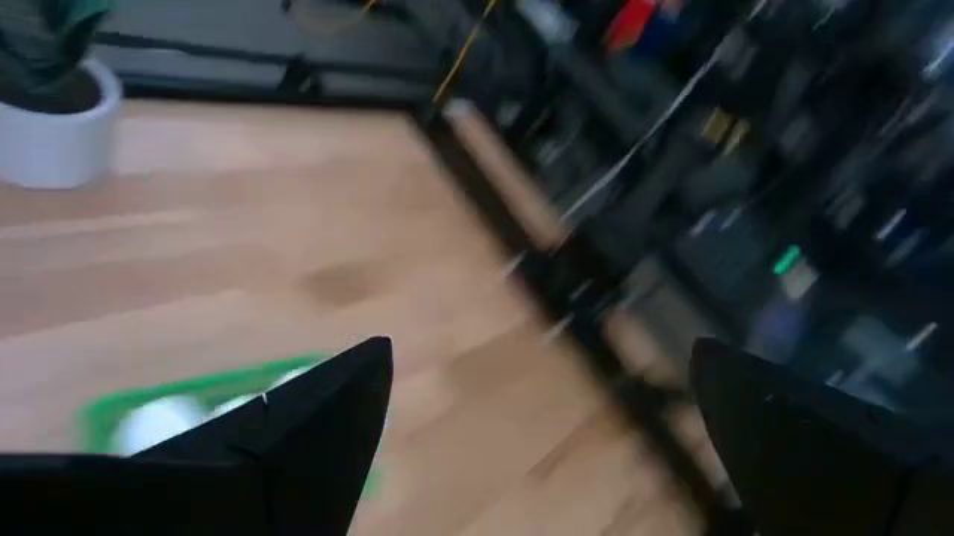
Input: How far would the fingers have to move in a straight line to touch the white plant pot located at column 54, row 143?
Output: roughly 43.1 centimetres
